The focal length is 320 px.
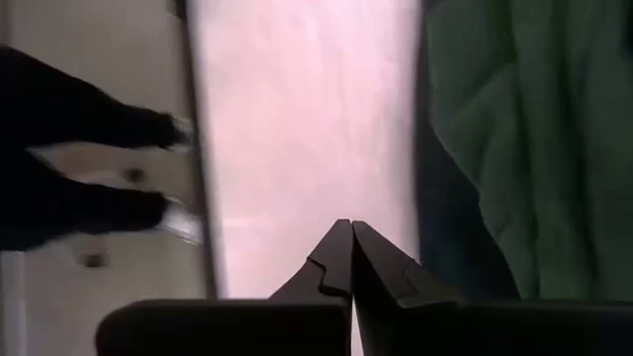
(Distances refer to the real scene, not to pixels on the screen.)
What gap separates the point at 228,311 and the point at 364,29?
0.836 ft

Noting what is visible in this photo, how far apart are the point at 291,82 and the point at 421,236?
15.5 centimetres

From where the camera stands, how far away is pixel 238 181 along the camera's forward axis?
261mm

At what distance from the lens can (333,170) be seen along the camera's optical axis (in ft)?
0.804

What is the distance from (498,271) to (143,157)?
0.939 feet

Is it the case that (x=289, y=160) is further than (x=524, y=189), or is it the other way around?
(x=289, y=160)

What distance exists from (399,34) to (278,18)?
3.94 inches

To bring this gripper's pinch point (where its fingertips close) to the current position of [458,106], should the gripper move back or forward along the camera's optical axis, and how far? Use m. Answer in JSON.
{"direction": "forward", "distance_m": 0.086}

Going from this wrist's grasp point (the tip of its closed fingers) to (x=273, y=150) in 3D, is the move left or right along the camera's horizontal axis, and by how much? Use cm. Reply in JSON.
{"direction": "left", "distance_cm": 4.6}

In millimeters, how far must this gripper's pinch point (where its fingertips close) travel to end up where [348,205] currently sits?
132

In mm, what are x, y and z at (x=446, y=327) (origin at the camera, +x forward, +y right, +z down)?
(41, 17, 19)

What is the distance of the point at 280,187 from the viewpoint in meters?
0.254

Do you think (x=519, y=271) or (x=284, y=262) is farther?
(x=284, y=262)

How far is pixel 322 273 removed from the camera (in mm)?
68

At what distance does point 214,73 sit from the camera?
0.272 m

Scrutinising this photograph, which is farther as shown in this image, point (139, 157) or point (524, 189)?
point (139, 157)

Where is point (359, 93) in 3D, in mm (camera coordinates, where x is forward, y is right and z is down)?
(245, 32, -66)

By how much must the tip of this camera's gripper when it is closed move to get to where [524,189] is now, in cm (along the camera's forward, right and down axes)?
(6.1, 10.0, -1.4)

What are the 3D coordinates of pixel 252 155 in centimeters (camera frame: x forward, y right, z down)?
(26.0, -5.3, -2.0)

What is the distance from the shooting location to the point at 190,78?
10.85 inches

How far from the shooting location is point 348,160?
0.243 m

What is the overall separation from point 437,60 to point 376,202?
0.342 ft

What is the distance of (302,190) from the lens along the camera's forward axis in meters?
0.250

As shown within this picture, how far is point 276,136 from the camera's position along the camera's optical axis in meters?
0.257

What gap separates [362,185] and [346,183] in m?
0.012
